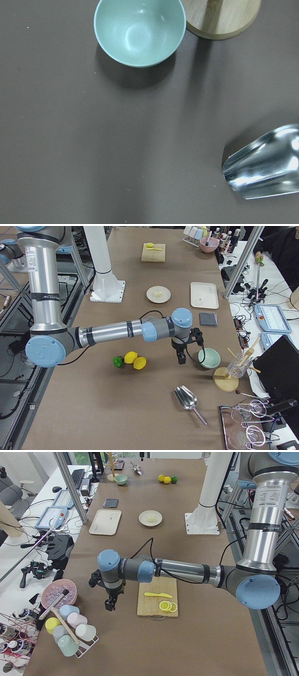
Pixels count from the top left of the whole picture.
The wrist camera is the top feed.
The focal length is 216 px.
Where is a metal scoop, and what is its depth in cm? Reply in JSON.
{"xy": [264, 163], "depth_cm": 33.1}
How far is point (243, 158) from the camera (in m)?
0.335
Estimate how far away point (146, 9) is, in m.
0.363
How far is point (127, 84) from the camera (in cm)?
36.3
